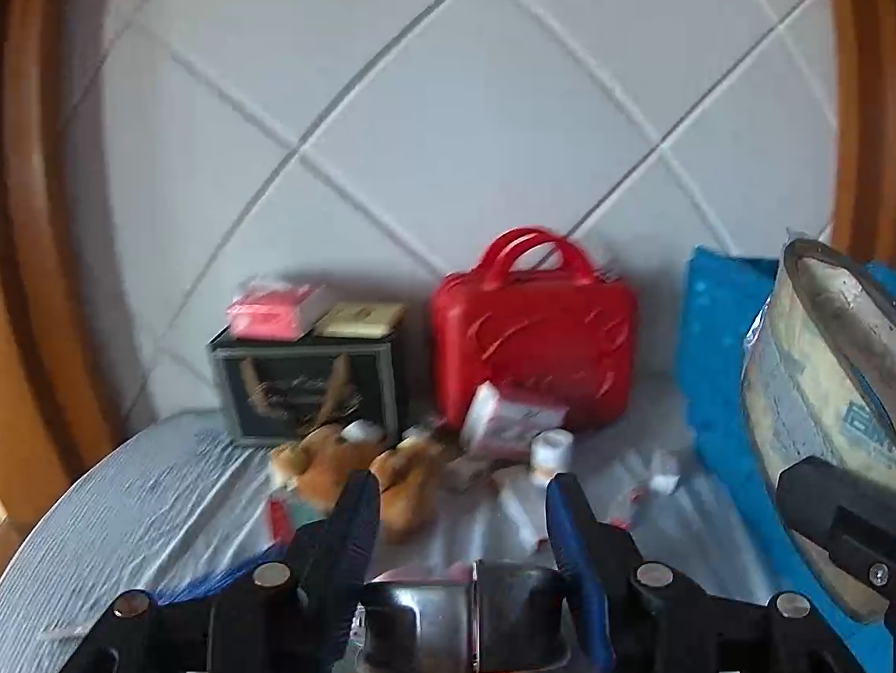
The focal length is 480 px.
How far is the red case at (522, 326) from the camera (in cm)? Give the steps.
True size ≈ 27.7 cm
Edges: (431, 325), (636, 329)
Size in the image = √((636 - 431)² + (329 - 325)²) = 205 px
Depth = focal length · true size / size in the image = 480 · 27.7 / 205 = 64.9 cm
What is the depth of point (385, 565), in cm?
47.7
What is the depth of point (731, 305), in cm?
45.5
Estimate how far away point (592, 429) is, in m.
0.702
